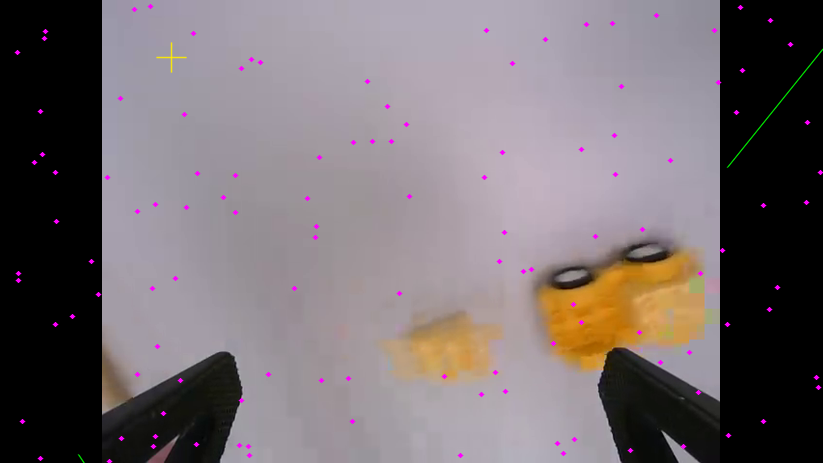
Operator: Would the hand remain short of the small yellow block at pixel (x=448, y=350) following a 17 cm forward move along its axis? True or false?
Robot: false
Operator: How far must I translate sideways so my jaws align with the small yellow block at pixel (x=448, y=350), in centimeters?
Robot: 1.8 cm right
